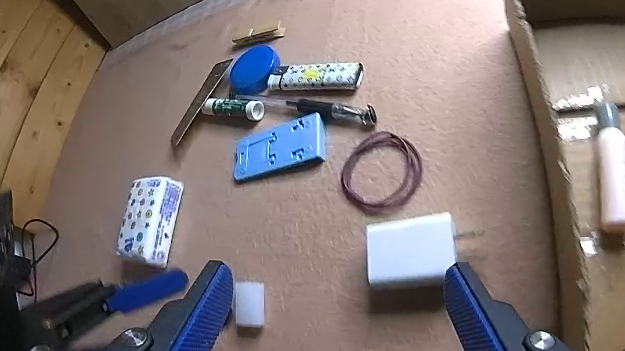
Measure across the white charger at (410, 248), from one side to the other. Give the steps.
Actual span ≈ 3.7 cm
Opposite edges: (409, 218), (412, 288)
Span in pixels = sqrt((412 - 409)^2 + (288 - 218)^2) = 70 px
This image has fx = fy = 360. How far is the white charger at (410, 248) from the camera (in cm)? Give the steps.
Depth = focal length * actual span / span in pixels = 360 * 3.7 / 70 = 19.0 cm
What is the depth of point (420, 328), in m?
0.18
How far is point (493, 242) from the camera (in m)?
0.18
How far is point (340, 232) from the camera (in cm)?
22.6
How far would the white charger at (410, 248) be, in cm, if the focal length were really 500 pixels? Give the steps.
Depth = focal length * actual span / span in pixels = 500 * 3.7 / 70 = 26.4 cm
